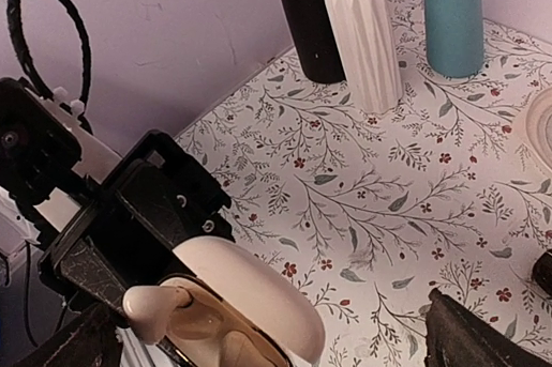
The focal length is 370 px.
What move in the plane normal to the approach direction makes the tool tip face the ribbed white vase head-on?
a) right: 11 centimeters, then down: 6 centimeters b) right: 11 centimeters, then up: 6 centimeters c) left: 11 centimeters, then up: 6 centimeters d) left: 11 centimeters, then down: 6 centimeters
b
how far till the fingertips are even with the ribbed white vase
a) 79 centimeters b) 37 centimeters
b
